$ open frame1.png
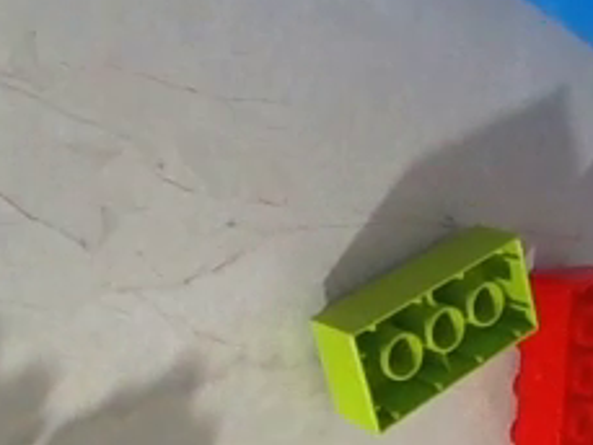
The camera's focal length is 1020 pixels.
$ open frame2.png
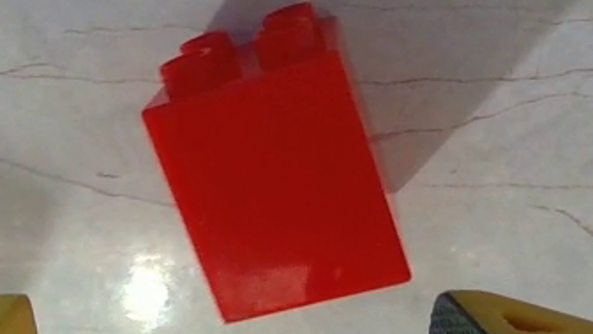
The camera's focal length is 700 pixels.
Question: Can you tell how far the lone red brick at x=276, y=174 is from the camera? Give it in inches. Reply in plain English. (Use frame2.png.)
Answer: The depth is 4.3 inches.

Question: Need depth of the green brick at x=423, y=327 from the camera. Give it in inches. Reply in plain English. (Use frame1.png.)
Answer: Close to 11.0 inches.

